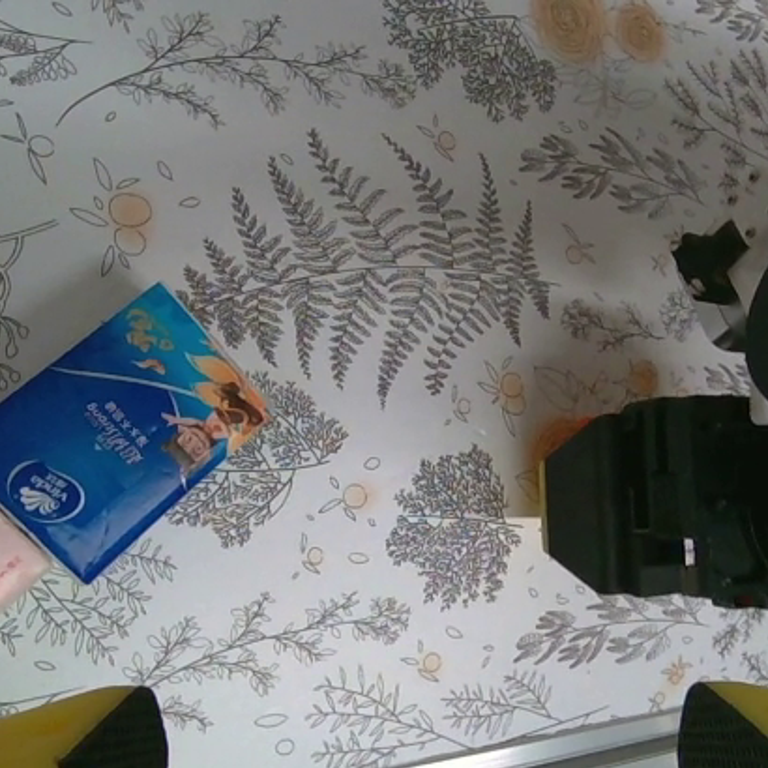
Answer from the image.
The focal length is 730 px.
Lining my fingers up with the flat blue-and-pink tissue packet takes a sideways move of 85 mm to the left.
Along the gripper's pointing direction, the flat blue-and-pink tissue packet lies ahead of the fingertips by 113 mm.
